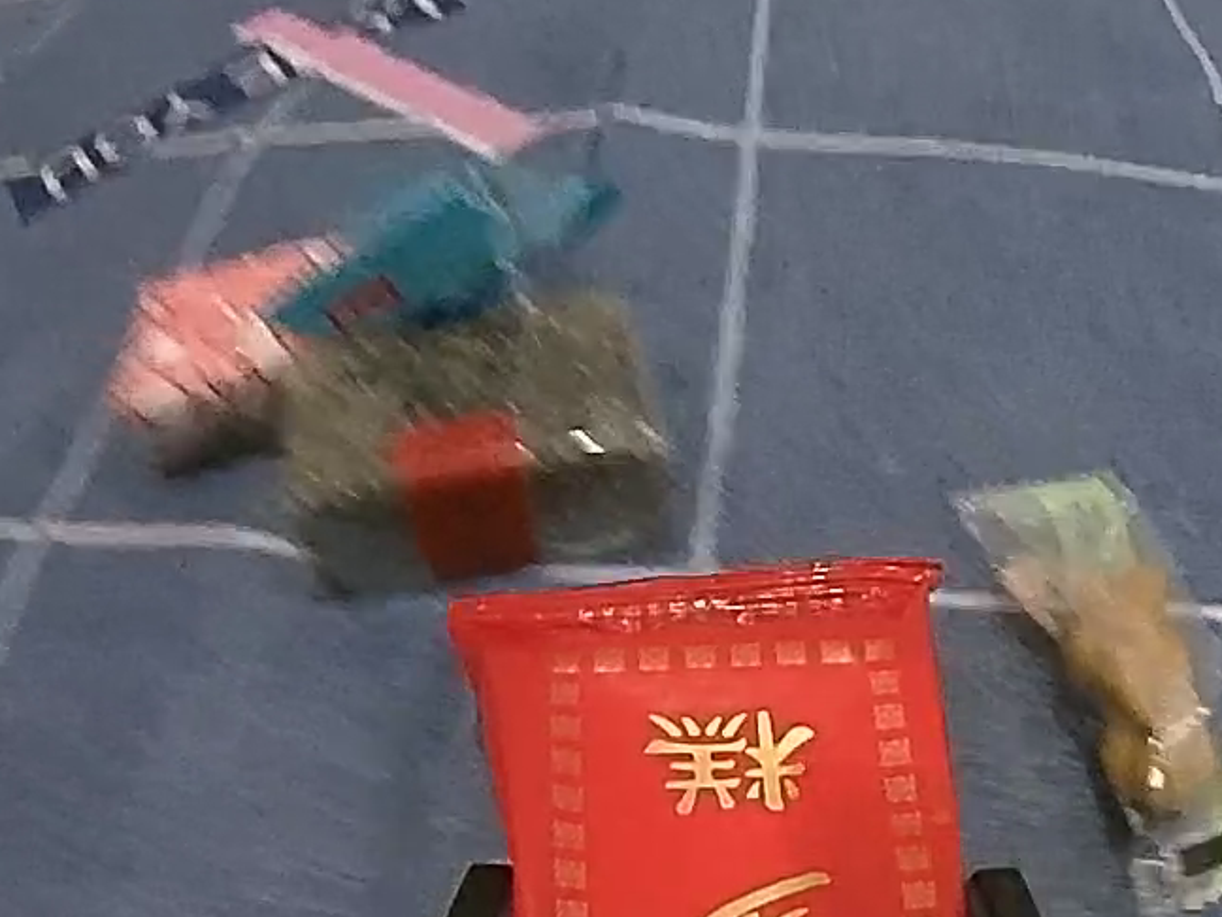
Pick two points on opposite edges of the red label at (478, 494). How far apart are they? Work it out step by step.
Physical size ≈ 2.0 cm
Endpoints: (402, 511), (533, 483)
Apparent size = √((533 - 402)² + (511 - 483)²) = 134 px
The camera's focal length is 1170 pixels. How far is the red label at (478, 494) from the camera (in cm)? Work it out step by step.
Distance = focal length · physical size / apparent size = 1170 · 2.0 / 134 = 17.5 cm
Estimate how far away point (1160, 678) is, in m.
0.16
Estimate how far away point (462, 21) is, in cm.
29.3
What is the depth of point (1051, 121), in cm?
26.3
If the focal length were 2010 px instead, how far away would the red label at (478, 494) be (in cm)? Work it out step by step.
Distance = focal length · physical size / apparent size = 2010 · 2.0 / 134 = 30.0 cm
